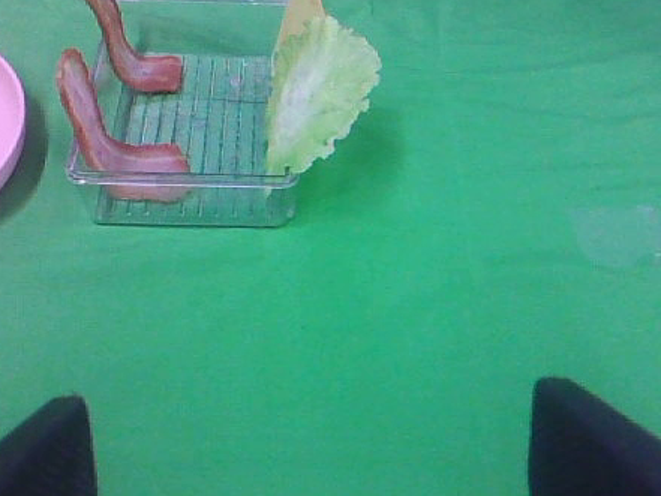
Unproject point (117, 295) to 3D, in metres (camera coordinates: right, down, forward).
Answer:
(-0.118, 0.027, 0.412)

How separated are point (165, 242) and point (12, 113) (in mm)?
136

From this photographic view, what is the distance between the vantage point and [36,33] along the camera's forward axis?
0.547m

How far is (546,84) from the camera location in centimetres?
55.8

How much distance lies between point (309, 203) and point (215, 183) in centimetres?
6.9

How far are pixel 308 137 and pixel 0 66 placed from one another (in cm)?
22.2

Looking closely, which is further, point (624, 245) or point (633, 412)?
point (624, 245)

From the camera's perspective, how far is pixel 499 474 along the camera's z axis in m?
0.368

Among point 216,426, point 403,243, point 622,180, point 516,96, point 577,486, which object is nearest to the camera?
point 577,486

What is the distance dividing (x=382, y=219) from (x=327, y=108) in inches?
3.16

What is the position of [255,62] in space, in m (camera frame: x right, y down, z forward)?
(-0.055, -0.136, 0.547)

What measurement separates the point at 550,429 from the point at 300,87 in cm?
35.1

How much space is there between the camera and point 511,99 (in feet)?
1.788

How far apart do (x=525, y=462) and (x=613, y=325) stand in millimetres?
104

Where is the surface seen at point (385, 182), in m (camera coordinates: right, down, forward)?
(0.036, -0.043, 0.483)

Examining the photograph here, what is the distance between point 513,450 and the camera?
0.376 m

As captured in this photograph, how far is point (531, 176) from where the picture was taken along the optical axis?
0.498m

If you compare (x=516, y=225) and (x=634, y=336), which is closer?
(x=634, y=336)

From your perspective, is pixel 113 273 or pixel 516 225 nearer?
pixel 113 273

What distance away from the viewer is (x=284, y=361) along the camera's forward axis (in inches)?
15.57

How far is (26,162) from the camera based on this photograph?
467 millimetres

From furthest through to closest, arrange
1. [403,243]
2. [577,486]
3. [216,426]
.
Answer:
[403,243]
[216,426]
[577,486]

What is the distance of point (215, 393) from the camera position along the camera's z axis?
38.0 centimetres
